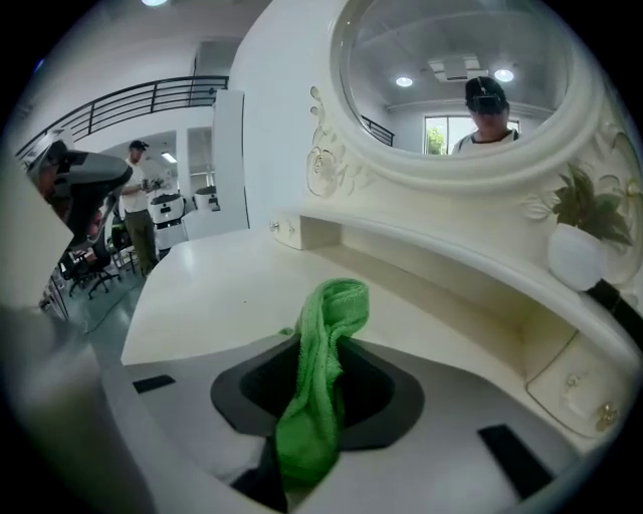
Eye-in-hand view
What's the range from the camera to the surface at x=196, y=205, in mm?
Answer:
1996 millimetres
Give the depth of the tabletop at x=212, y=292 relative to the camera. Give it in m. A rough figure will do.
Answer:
0.18 metres
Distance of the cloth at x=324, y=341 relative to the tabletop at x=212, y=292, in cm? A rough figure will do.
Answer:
18 centimetres
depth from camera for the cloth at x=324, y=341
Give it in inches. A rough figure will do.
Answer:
4 inches
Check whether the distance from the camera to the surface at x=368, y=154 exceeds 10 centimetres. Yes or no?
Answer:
yes
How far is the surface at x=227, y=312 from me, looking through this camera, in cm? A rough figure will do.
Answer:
15 centimetres
